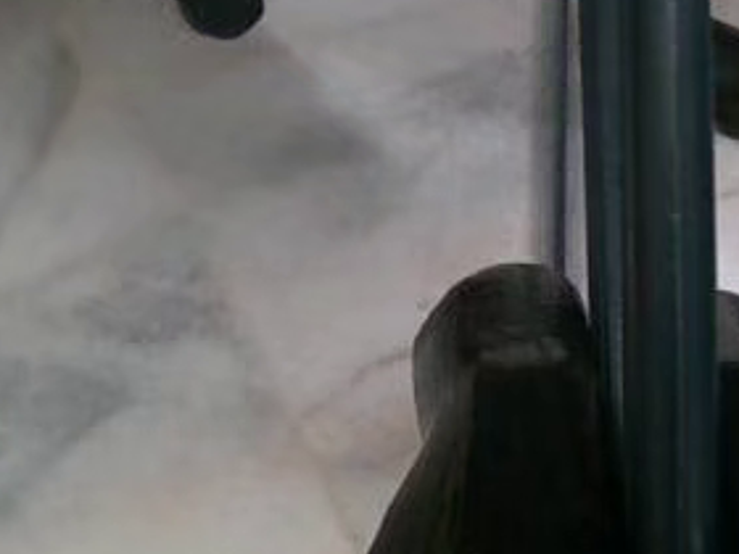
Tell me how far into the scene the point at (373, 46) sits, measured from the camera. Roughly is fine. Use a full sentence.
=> The camera is separated from the point at (373, 46) by 0.72 m.
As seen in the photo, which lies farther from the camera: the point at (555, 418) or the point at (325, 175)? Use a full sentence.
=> Of the point at (555, 418) and the point at (325, 175), the one farther from the camera is the point at (325, 175).
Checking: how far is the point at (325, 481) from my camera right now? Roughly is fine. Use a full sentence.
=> In this image, the depth of the point at (325, 481) is roughly 0.70 m.
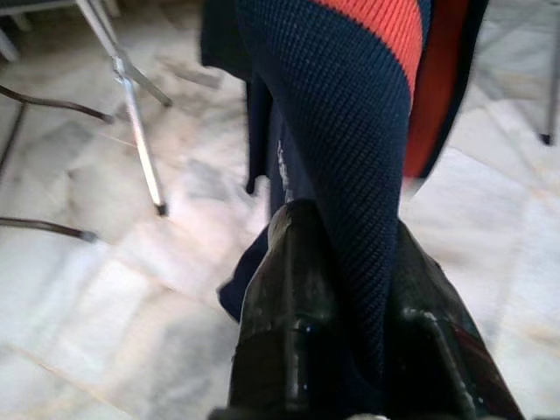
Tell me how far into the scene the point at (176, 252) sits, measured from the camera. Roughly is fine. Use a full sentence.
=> The camera is separated from the point at (176, 252) by 0.88 m.
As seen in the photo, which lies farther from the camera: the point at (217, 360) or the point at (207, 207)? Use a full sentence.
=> Of the point at (217, 360) and the point at (207, 207), the one farther from the camera is the point at (207, 207).
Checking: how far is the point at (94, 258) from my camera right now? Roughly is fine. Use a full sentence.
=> In this image, the depth of the point at (94, 258) is roughly 0.89 m.
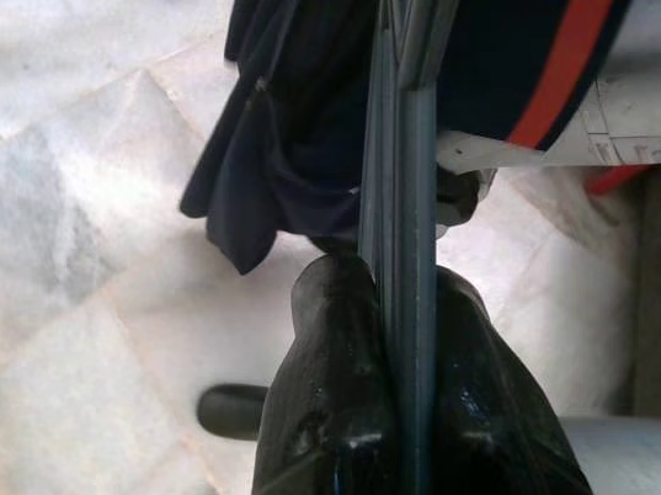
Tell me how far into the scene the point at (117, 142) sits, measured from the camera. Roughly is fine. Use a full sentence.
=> The camera is separated from the point at (117, 142) by 0.75 m.
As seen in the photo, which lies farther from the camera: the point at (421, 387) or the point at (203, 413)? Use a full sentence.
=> Of the point at (421, 387) and the point at (203, 413), the one farther from the camera is the point at (203, 413).
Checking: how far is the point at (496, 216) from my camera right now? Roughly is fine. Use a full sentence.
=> In this image, the depth of the point at (496, 216) is roughly 0.90 m.
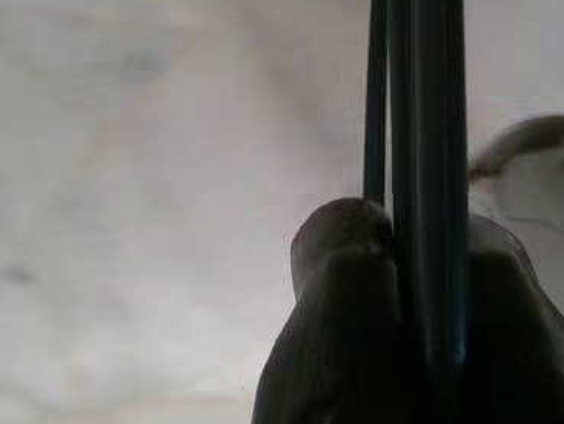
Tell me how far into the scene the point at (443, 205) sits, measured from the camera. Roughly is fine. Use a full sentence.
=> The camera is separated from the point at (443, 205) by 0.06 m.
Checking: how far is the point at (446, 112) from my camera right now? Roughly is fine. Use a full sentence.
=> In this image, the depth of the point at (446, 112) is roughly 0.06 m.
